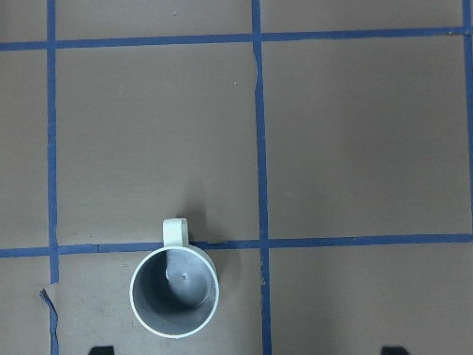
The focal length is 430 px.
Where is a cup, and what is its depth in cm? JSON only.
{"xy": [173, 292], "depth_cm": 49.4}
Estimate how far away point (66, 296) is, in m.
0.50
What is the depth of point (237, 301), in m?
0.49
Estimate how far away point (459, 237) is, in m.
0.49
